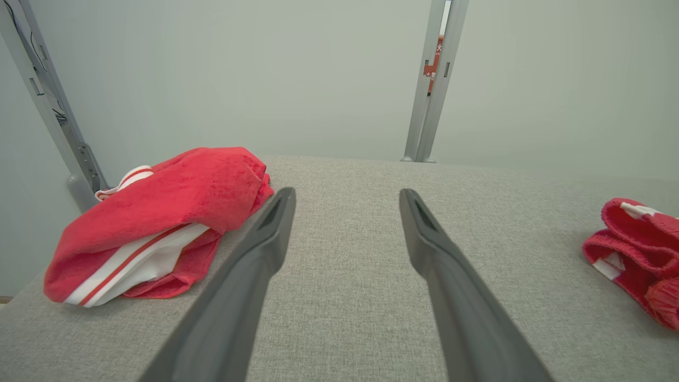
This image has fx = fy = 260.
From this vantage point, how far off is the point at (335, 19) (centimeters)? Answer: 58.5
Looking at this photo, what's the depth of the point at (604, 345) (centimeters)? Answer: 18.3
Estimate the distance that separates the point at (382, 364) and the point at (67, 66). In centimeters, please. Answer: 97.8
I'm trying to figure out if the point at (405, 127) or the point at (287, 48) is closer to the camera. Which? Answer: point at (287, 48)
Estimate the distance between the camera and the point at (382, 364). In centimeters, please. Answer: 17.3
